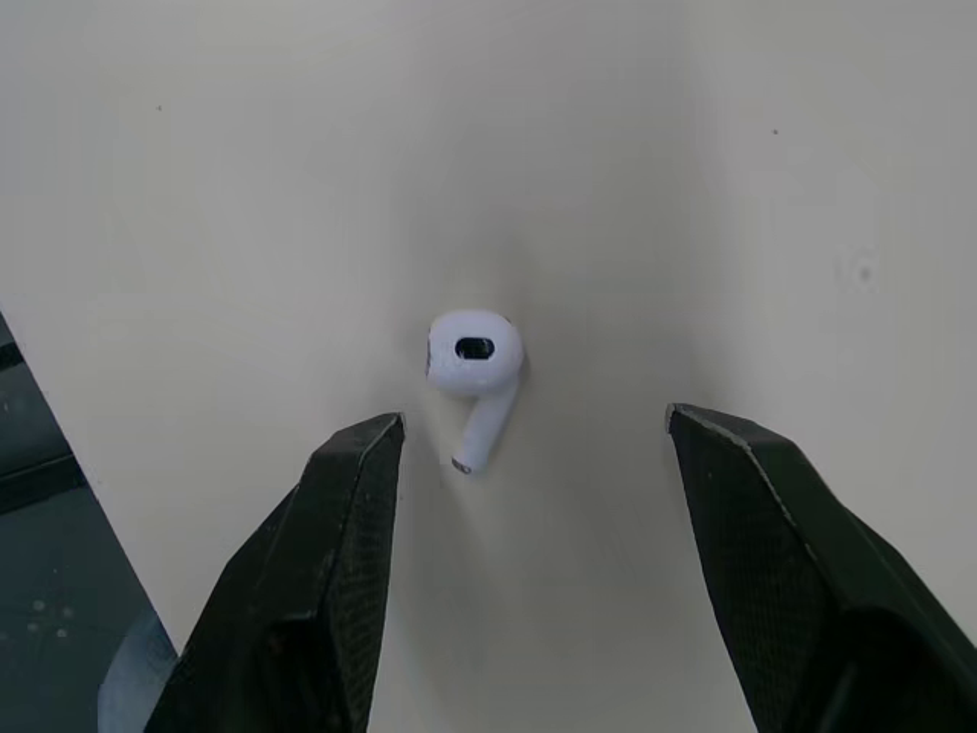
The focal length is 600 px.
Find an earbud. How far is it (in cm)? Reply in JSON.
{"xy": [475, 379], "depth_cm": 10.6}
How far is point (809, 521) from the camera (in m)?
0.064
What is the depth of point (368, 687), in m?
0.075
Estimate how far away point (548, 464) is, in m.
0.114
